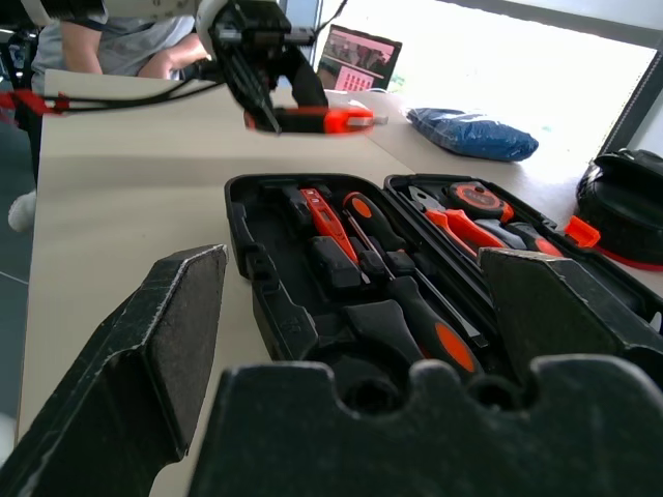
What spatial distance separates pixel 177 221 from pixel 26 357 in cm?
14.3

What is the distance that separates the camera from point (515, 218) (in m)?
0.398

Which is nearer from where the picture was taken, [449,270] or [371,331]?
[371,331]

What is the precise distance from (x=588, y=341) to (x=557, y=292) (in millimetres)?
10

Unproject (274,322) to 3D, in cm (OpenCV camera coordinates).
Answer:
(-2.7, 3.9, 21.0)

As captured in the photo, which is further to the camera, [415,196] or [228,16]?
[415,196]

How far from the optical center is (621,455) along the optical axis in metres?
0.042

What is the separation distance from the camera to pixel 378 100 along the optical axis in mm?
801

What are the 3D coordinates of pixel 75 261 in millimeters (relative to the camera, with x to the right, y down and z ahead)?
(-163, 10, 264)

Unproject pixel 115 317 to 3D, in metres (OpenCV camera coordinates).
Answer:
(-0.033, 0.011, 0.063)

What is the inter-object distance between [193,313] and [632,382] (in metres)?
0.067

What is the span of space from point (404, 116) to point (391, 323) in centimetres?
58.4

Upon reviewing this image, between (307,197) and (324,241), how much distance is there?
0.205 ft

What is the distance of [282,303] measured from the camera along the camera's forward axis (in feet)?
0.733

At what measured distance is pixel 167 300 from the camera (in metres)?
0.066

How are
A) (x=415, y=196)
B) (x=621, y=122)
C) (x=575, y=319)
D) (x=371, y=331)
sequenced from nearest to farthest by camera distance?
1. (x=575, y=319)
2. (x=371, y=331)
3. (x=415, y=196)
4. (x=621, y=122)

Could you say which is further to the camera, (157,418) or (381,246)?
(381,246)

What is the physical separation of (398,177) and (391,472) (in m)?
0.372

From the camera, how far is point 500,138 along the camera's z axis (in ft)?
1.896

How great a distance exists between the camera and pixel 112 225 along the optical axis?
0.985 feet

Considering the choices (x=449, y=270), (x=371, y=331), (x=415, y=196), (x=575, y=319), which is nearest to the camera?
(x=575, y=319)

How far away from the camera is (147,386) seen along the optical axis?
6.1 centimetres

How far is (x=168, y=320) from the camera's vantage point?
6.4cm
